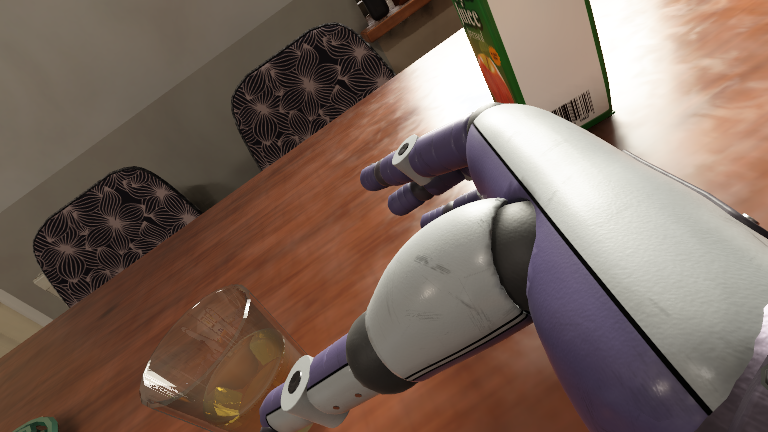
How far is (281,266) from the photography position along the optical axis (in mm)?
405

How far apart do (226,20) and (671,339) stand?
1357 millimetres

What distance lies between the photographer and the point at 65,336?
608 millimetres

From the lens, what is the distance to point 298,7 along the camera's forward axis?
119.2 centimetres

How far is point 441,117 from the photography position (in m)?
0.463

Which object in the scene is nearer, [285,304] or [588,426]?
[588,426]

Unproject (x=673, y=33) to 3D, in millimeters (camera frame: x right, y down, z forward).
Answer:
(254, -160, 338)

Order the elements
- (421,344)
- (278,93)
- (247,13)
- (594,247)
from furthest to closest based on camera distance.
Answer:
(247,13) → (278,93) → (421,344) → (594,247)

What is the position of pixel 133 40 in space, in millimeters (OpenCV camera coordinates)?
(-723, -507, 1113)

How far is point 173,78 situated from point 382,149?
1.005 metres

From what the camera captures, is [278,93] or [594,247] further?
[278,93]

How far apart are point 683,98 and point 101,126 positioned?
1.424 meters

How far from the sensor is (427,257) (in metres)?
0.088

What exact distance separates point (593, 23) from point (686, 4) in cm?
18.4

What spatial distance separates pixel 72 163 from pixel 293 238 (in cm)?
117.5

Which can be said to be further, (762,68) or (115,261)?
(115,261)

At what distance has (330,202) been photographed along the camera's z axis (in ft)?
1.492

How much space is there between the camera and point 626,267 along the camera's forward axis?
0.188ft

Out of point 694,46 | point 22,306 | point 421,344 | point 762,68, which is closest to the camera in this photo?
point 421,344

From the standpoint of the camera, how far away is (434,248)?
0.087 m

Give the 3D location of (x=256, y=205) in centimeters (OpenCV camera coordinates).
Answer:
(-19.3, -1.6, 58.2)

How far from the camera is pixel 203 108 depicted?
124.0cm

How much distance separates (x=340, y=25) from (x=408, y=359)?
0.991 metres
